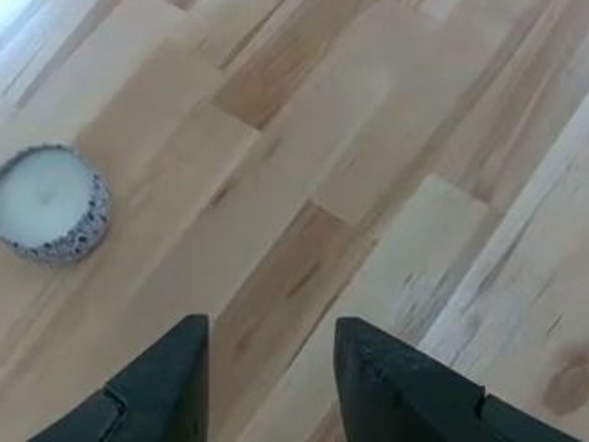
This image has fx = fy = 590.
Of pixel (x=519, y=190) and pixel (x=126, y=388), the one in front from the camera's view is pixel (x=126, y=388).
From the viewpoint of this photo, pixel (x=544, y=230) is 31 centimeters away.
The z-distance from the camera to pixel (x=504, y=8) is 37 centimeters.
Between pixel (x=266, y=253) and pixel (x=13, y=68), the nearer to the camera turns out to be pixel (x=266, y=253).
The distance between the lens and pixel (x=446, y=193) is 32 centimeters.
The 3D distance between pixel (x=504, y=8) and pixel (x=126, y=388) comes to 36 centimeters.
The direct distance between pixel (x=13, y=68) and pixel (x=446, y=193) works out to 27 centimeters.
